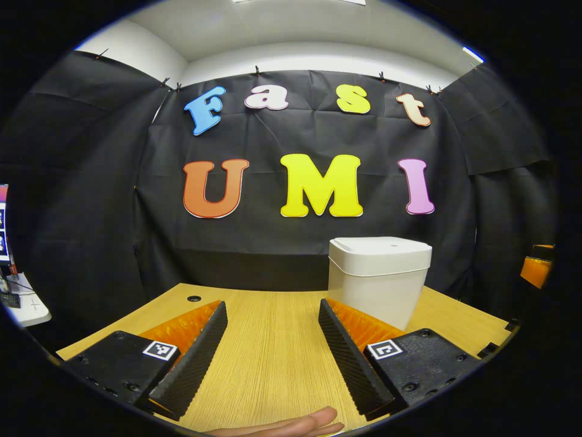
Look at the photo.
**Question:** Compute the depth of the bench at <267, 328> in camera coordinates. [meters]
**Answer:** 0.434m.

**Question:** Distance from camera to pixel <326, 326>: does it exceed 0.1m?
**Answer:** Yep.

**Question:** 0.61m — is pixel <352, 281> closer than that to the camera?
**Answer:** Yep.

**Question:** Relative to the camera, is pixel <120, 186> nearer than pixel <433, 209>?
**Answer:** Yep.

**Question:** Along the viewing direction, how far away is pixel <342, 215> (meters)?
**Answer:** 0.730m.

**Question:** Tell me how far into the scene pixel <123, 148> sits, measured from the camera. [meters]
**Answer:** 0.513m.

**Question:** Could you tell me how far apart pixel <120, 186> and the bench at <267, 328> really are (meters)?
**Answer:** 0.771m.

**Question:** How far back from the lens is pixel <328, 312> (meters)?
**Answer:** 0.124m.

